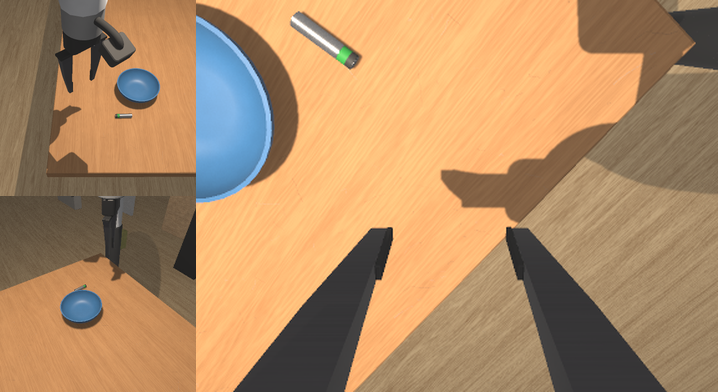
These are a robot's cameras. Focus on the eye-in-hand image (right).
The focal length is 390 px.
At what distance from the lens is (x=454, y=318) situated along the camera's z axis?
1212mm

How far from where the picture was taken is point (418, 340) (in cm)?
124.3

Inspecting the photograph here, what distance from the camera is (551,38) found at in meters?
0.253

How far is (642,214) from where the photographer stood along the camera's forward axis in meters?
1.091

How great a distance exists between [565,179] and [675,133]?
29.5 centimetres

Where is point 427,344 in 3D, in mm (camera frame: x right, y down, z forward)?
(-96, 477, 1250)

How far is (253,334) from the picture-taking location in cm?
33.9

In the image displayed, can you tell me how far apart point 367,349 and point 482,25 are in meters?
0.284

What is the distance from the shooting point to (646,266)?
1.158 metres

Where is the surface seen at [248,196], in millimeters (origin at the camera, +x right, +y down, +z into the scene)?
(-157, 1, 290)

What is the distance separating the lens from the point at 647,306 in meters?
1.214

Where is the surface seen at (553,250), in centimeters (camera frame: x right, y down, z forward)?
(28.1, 15.7, 112.8)

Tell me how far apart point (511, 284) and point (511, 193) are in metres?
0.922

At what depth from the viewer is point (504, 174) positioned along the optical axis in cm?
28.8

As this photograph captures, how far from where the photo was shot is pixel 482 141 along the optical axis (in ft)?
0.913

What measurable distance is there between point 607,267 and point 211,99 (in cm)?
112.1
